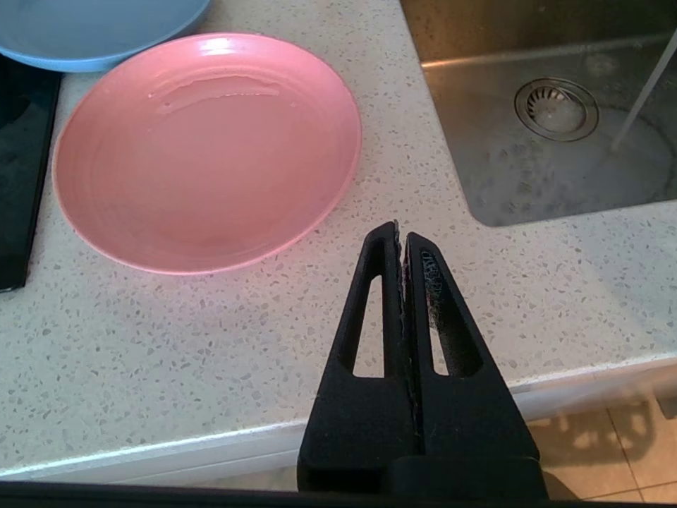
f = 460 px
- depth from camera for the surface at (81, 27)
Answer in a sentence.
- I'd say 0.391 m.
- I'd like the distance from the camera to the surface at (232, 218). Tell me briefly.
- Roughly 0.314 m from the viewpoint.
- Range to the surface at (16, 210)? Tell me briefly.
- 0.314 m from the camera.
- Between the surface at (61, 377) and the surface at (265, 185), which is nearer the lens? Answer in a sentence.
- The surface at (61, 377) sits closer.
